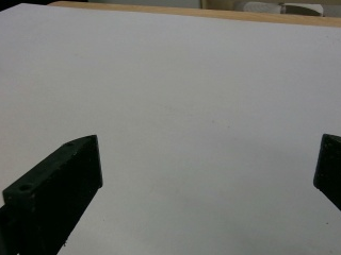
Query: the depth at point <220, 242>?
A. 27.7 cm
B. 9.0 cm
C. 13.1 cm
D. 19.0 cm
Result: C.
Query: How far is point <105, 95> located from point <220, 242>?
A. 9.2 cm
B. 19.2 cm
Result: B.
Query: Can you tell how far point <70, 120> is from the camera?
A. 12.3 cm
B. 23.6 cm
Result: B.
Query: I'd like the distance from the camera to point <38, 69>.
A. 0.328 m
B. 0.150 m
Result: A.
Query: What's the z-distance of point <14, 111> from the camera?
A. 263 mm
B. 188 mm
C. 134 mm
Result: A.
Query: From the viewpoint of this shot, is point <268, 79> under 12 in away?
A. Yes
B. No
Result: A.
